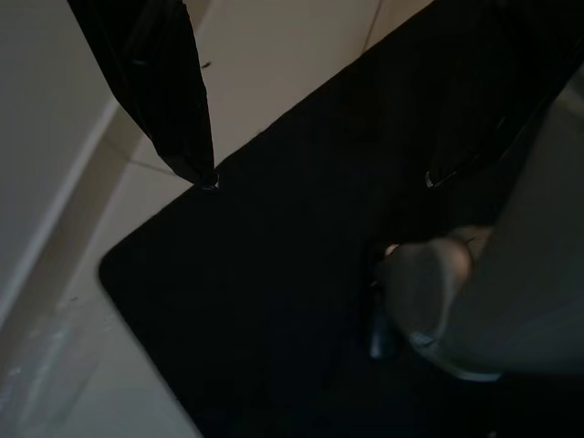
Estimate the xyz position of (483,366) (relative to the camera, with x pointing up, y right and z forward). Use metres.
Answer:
(-0.094, 0.125, 0.240)

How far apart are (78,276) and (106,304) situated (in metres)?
0.074

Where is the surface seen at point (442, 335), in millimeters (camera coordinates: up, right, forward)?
(-80, 107, 264)

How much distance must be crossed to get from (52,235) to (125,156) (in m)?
0.198

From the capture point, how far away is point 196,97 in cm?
8.6

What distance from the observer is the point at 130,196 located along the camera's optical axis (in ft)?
2.380

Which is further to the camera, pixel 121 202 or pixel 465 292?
pixel 121 202

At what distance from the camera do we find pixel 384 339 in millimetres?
576

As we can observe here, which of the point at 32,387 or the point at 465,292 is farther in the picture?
the point at 32,387

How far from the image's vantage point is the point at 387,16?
801mm

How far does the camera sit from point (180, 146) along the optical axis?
0.283 feet

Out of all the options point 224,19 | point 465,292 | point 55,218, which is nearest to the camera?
point 465,292

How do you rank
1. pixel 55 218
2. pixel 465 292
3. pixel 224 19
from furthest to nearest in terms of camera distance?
pixel 224 19, pixel 55 218, pixel 465 292

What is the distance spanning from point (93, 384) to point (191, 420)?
196 mm

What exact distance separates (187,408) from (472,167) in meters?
0.645

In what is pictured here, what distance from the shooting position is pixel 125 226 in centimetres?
69.7

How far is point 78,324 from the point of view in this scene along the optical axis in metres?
0.672

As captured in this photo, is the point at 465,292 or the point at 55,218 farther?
the point at 55,218

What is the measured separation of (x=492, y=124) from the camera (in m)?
0.079

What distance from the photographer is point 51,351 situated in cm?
65.7

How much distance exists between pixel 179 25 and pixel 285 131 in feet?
2.222

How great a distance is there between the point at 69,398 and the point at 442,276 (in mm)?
690

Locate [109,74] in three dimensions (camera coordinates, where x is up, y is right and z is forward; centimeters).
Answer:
(3.0, -3.7, 7.2)
